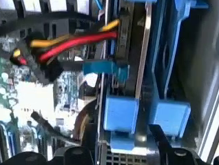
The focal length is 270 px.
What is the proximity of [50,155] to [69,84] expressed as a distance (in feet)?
0.428

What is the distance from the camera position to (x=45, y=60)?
12.3cm

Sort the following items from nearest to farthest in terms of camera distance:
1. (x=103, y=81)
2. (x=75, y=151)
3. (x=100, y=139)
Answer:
1. (x=75, y=151)
2. (x=103, y=81)
3. (x=100, y=139)

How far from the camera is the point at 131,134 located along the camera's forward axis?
191 mm

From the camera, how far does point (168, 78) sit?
19.3cm

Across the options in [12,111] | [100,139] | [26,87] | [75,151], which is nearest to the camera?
[75,151]

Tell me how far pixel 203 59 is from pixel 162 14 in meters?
0.046

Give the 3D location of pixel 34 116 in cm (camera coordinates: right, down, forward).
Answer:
(-8.1, 3.6, 29.6)

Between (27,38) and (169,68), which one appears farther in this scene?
(169,68)

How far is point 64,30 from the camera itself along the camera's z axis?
0.218 meters

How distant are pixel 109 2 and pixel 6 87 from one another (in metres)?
0.246

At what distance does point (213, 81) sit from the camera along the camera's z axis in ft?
0.573

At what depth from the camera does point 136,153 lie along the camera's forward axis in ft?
0.655

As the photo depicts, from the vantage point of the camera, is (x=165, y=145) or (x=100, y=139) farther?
(x=100, y=139)

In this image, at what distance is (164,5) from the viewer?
178mm

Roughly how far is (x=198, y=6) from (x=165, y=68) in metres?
0.053

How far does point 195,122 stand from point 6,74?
9.18 inches

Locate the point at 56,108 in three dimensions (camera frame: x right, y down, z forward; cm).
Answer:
(-7.0, 3.3, 36.1)

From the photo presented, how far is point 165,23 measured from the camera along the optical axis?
0.655 feet

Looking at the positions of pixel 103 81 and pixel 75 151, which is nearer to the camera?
pixel 75 151

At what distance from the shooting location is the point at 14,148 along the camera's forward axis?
0.401 metres

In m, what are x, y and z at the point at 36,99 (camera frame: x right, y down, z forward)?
(-0.094, 0.022, 0.348)
